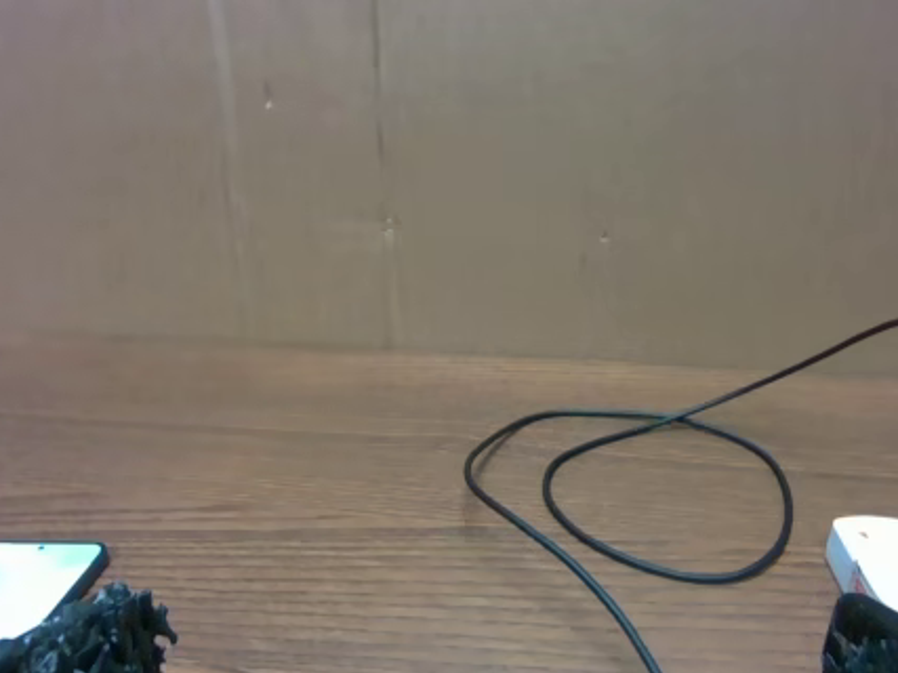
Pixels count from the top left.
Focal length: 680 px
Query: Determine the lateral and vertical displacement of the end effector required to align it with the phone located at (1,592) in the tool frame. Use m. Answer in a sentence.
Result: The in-plane displacement from the gripper axis to the phone located at (1,592) amounts to 0.255 meters to the left and 0.173 meters down.
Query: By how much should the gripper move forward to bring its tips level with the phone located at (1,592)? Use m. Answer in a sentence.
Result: Moving straight along its axis, the tool tip reaches the level of the phone located at (1,592) after 0.195 meters.
